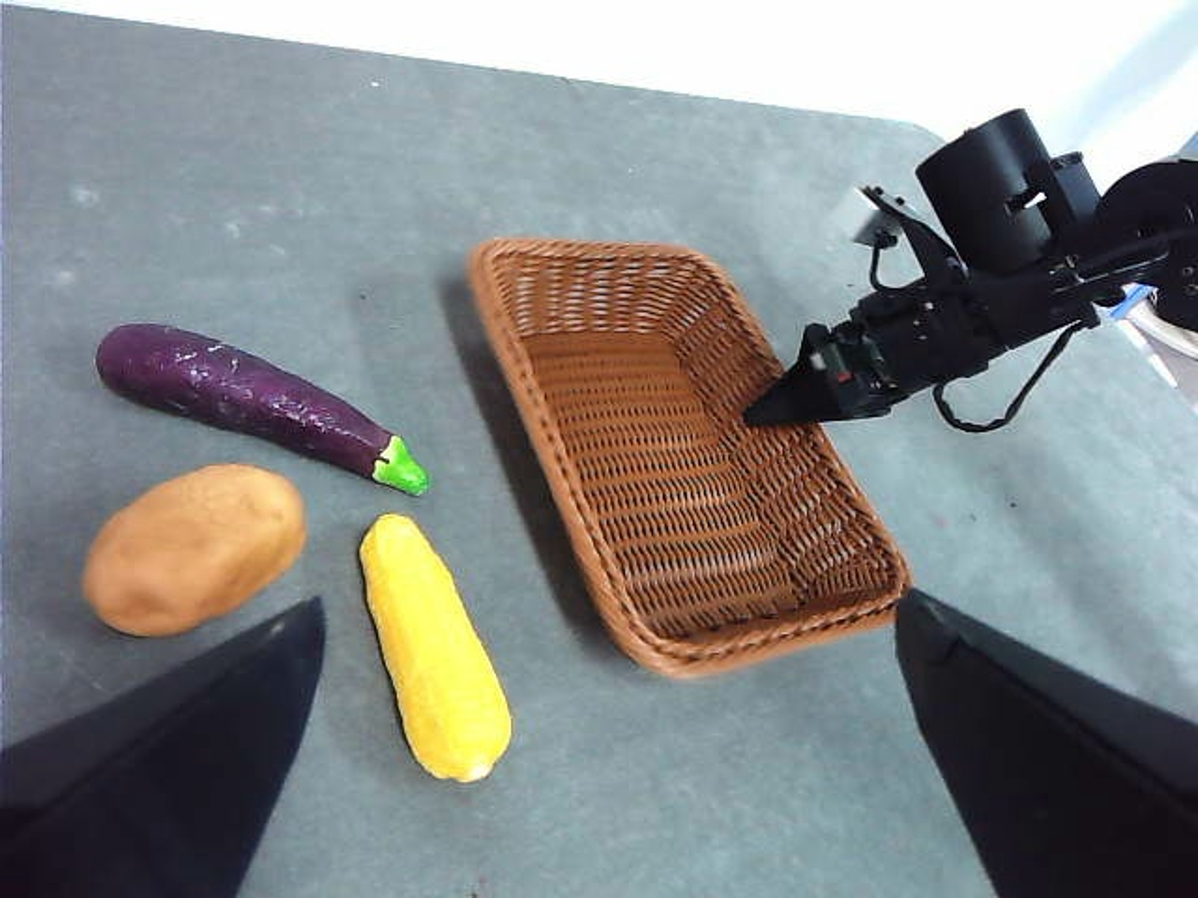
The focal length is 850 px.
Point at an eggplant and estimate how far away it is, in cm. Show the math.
Pixel: (180, 373)
Endpoints: (257, 434), (278, 369)
Apparent size = sqrt((278 - 257)**2 + (434 - 369)**2) = 68 px
True size ~ 3.5 cm
Depth = focal length * true size / apparent size = 850 * 3.5 / 68 = 43.8 cm
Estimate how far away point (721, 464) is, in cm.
56.1
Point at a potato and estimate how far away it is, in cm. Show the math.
Pixel: (201, 541)
Endpoints: (165, 484), (222, 612)
Apparent size = sqrt((222 - 165)**2 + (612 - 484)**2) = 140 px
True size ~ 5.9 cm
Depth = focal length * true size / apparent size = 850 * 5.9 / 140 = 35.8 cm
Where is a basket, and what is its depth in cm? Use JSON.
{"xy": [730, 543], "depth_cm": 51.8}
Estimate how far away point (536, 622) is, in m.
0.447
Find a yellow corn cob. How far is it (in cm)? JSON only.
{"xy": [455, 715], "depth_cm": 35.7}
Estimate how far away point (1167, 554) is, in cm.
70.1
